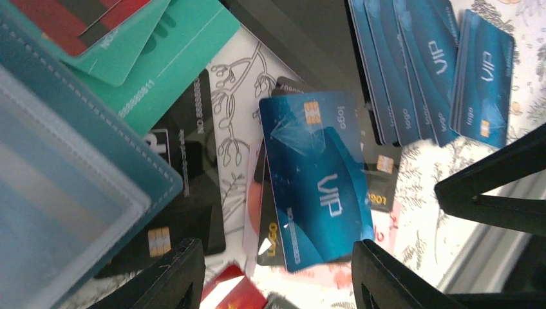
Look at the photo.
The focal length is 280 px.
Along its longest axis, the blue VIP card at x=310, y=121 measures 9 cm.
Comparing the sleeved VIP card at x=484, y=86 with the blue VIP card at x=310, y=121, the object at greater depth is the sleeved VIP card.
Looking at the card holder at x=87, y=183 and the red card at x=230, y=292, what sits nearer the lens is the card holder.
